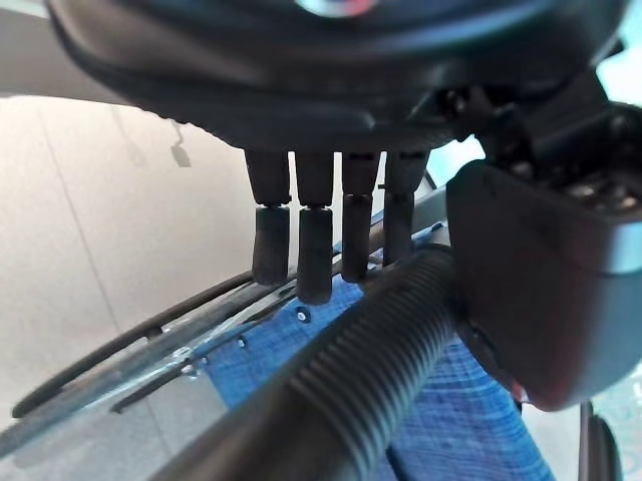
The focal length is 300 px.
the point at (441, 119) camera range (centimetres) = 6.1
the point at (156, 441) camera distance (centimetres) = 60.7
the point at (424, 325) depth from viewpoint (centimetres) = 7.1
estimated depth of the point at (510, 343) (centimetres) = 6.5
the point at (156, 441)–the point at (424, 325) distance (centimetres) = 75.3
